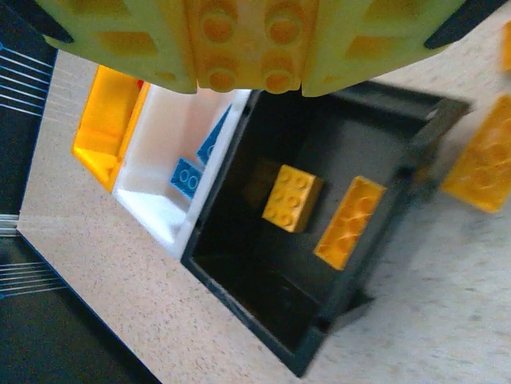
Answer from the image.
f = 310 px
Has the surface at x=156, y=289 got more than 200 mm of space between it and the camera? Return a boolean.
true
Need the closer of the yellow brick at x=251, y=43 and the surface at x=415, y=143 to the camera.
the yellow brick at x=251, y=43
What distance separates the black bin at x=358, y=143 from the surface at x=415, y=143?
95 mm
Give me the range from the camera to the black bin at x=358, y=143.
244 mm
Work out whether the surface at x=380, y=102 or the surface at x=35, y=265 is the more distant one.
the surface at x=35, y=265
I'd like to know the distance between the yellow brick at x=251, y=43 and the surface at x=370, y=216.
113 mm
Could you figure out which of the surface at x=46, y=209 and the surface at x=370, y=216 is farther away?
the surface at x=46, y=209
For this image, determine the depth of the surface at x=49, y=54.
675 mm
